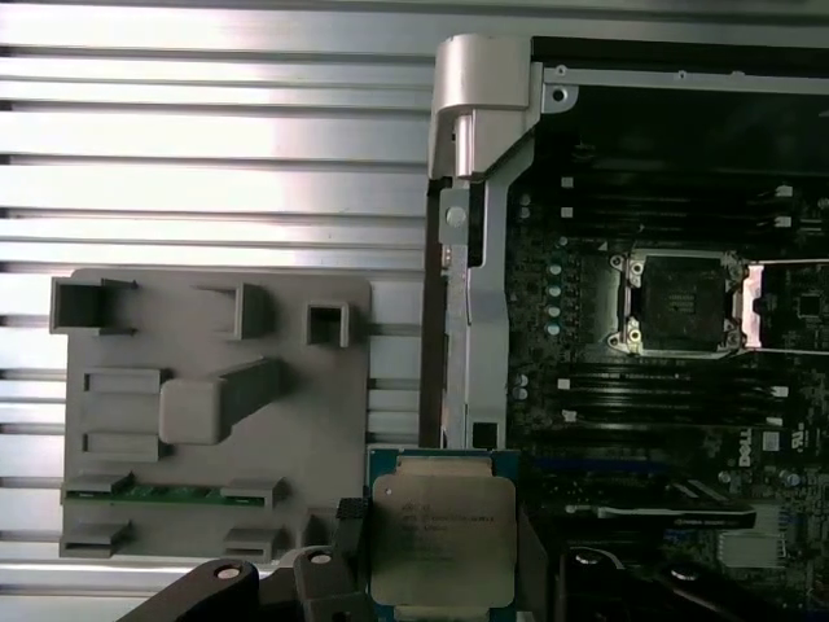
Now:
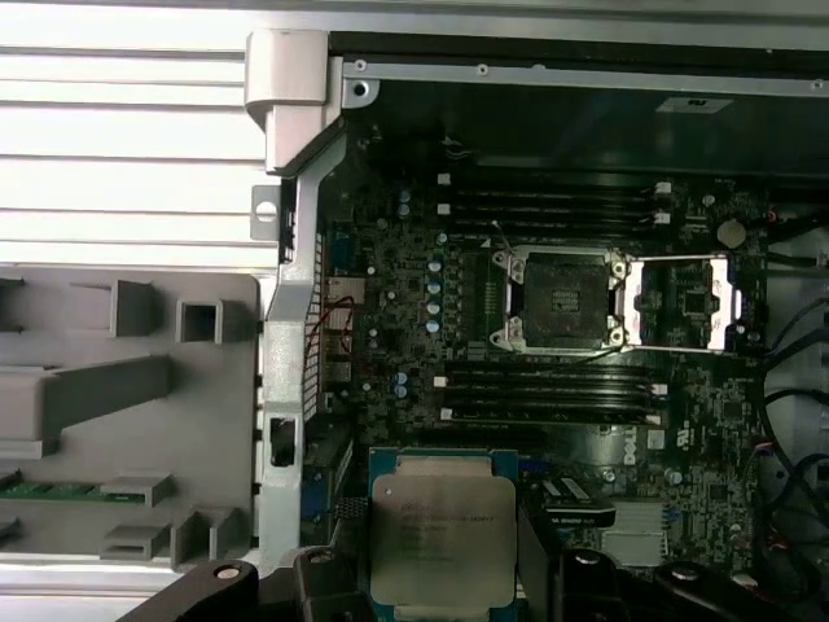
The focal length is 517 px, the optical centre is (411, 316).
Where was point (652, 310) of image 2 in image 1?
[767, 313]
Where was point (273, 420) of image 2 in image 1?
[474, 424]
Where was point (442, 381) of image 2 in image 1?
[566, 384]
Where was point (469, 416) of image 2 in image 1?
[589, 418]
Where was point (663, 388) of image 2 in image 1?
[784, 390]
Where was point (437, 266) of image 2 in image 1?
[557, 269]
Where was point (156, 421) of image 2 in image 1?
[268, 424]
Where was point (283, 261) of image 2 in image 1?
[471, 264]
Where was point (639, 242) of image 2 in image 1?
[753, 246]
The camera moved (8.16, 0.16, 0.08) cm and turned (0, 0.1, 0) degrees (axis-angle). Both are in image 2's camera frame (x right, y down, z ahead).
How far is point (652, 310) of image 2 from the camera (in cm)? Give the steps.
Same point in image 1: (767, 313)
Lens distortion: small
Without the rotation = (767, 313) rotated by (0, -0.1, 0) degrees = (766, 313)
Disparity in x = 766 - 652 = 114 px
Pixels from centre = 766 - 411 = 355 px
Depth = (focal length * move right - pixels from centre * move ahead) / disparity = (517 * 8.16 - 355 * 0.08) / 114 = (4218.72 - 28.4) / 114 = 4190.32 / 114 = 36.8 cm
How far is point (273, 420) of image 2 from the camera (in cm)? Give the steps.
Same point in image 1: (474, 424)
Lens distortion: small
Without the rotation = (474, 424) rotated by (0, -0.1, 0) degrees = (473, 424)
Disparity in x = 473 - 273 = 200 px
Pixels from centre = 473 - 411 = 62 px
Depth = (focal length * move right - pixels from centre * move ahead) / disparity = (517 * 8.16 - 62 * 0.08) / 200 = (4218.72 - 4.96) / 200 = 4213.76 / 200 = 21.1 cm
